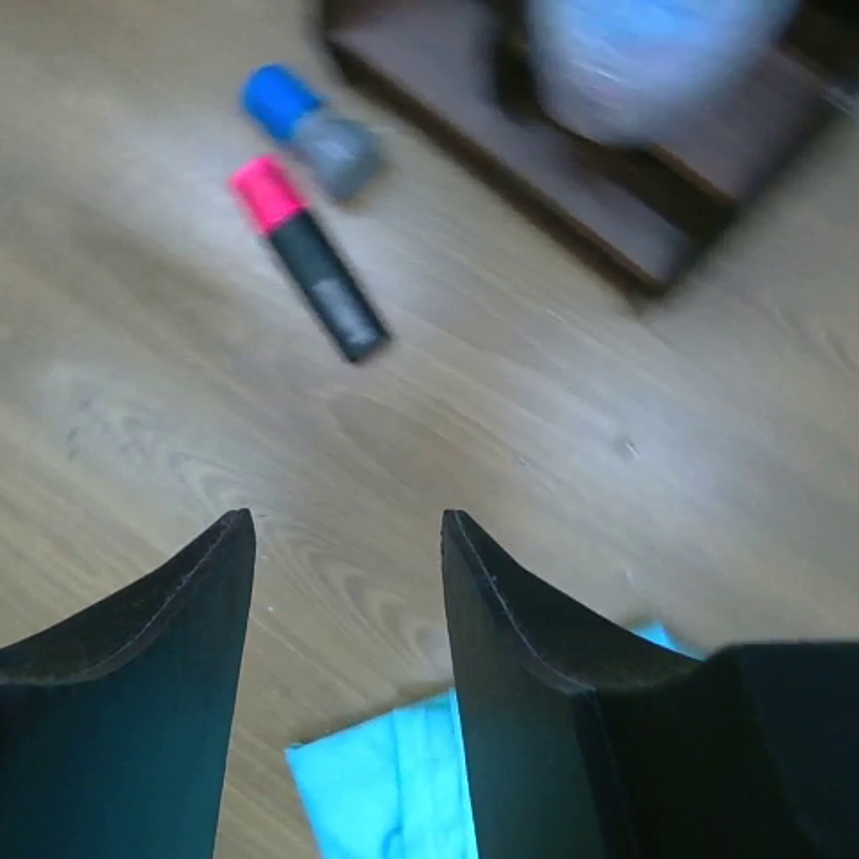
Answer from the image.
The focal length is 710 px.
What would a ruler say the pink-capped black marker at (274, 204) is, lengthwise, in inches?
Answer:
Estimated 4.1 inches.
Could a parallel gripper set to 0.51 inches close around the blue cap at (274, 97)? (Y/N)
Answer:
N
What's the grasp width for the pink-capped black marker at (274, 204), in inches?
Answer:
That'd be about 0.9 inches.
